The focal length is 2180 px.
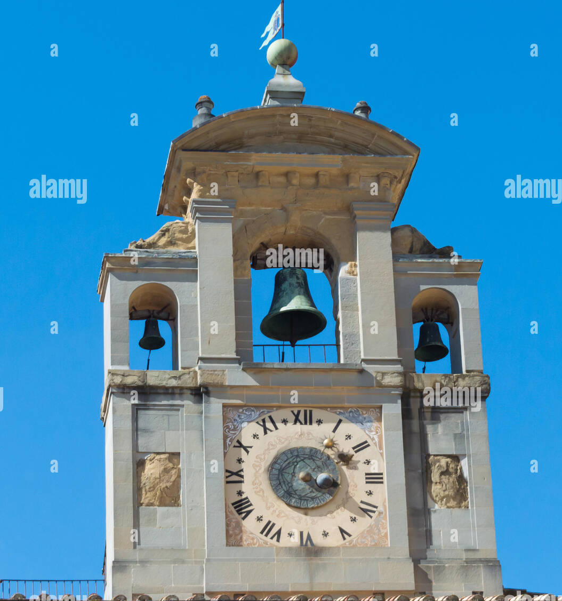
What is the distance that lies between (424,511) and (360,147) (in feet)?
22.2

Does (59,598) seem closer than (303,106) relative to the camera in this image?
Yes

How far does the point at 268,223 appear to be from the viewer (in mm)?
38055

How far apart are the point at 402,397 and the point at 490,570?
333 cm

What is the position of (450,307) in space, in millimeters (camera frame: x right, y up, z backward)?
(2986, -132, -38421)

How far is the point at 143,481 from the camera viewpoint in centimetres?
3570

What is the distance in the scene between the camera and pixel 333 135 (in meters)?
38.5

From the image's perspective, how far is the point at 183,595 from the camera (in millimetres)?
34735

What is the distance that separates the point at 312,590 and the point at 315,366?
3.92 metres

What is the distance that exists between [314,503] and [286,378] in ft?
7.24

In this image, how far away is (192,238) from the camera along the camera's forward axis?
37.9 m

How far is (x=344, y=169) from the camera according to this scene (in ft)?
126

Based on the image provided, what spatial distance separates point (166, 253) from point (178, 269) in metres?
0.37

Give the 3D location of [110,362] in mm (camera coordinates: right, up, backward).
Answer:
(-2877, -1050, -36716)

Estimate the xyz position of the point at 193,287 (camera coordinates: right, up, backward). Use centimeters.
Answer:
(-150, 22, -3726)

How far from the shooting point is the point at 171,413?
36.2m

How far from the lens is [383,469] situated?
36325mm

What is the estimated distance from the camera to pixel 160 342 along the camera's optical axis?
3880 centimetres

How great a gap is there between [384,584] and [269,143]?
8.27 metres

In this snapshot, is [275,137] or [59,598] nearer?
[59,598]
